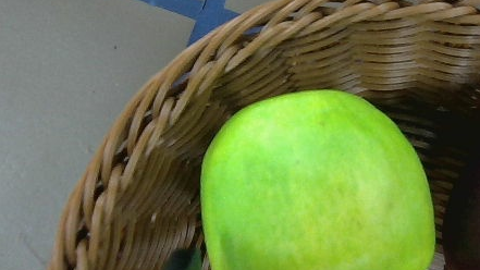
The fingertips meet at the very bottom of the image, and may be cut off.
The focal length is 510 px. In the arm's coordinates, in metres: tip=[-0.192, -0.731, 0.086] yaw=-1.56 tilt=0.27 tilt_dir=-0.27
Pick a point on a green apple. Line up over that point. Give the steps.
Green apple: pixel (318, 208)
Going straight down, the gripper lands at: (351, 257)
Gap right in the image ~ -0.011 m
Gap up in the image ~ 0.016 m
Image right, in the arm's axes = (cos(yaw), sin(yaw)) = (cos(-1.56), sin(-1.56)) = (0.011, -1.000)
Image up, in the arm's axes = (-sin(yaw), cos(yaw)) = (1.000, 0.011)
Move = gap right * image right + gap up * image up = -0.011 * (0.011, -1.000) + 0.016 * (1.000, 0.011) = (0.016, 0.011) m
Goal = tip + move = (-0.192, -0.731) + (0.016, 0.011) = (-0.176, -0.720) m
Distance to move = sqrt(0.016**2 + 0.011**2) = 0.019 m
Lined up before the move (within 0.02 m)? 0.019 < 0.02, so yes
